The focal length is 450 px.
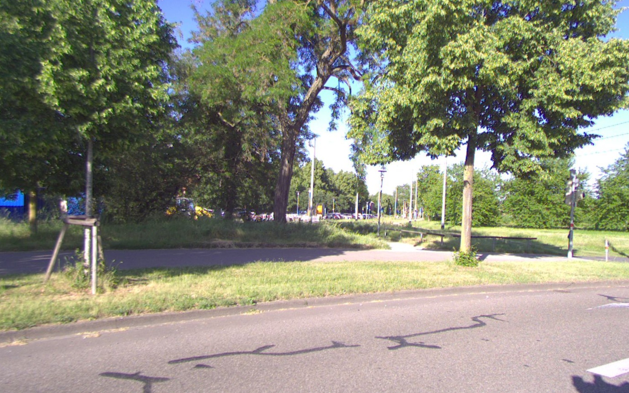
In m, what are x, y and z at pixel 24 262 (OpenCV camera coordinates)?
(-6.80, 1.51, 10.74)

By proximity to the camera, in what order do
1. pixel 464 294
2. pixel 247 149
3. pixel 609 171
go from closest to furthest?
pixel 464 294 < pixel 247 149 < pixel 609 171

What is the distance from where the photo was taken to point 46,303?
248 inches

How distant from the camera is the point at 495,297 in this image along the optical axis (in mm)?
8864

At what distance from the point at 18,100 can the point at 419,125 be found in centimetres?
874

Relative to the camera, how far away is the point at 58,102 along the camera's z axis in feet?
22.8

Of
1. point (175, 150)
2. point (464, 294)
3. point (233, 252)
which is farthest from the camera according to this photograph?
point (175, 150)

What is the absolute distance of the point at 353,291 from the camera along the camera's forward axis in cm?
843

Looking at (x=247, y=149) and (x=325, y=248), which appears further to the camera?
(x=247, y=149)

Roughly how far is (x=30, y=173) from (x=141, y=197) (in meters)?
11.7

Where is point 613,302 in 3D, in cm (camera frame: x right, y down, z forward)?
(574, 196, 852)

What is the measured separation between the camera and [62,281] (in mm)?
7721

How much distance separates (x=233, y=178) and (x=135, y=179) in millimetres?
7743

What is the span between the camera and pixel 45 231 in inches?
601

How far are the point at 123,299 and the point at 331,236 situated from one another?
12.8 meters

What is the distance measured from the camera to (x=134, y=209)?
2257cm

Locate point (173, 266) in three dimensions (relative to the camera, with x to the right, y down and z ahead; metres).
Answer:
(-3.35, 1.61, 10.85)

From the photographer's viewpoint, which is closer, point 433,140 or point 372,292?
point 372,292

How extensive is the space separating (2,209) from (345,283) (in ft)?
77.3

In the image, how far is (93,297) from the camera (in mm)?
6860

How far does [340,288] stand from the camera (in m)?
8.51

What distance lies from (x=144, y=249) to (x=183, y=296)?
745 cm
